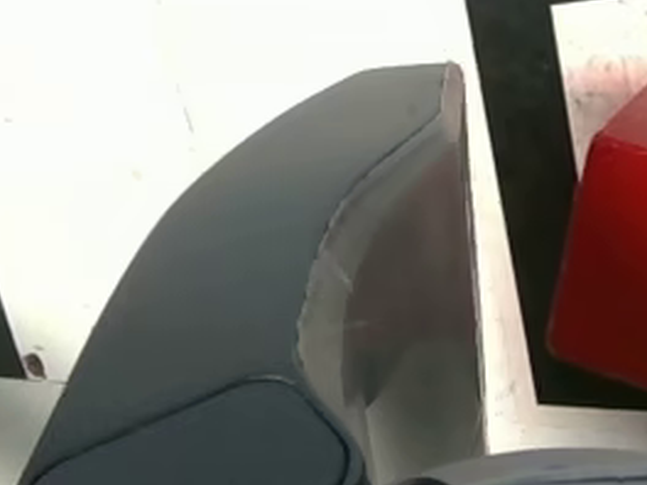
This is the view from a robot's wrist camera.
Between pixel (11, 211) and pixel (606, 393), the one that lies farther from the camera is pixel (11, 211).
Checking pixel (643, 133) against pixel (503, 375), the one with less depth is pixel (643, 133).
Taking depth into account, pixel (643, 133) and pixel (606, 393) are 7.5 cm apart.
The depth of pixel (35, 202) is 27.9 cm.
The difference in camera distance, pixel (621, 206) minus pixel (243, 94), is -7.9 cm.
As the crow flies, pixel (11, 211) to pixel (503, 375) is 15.2 cm.
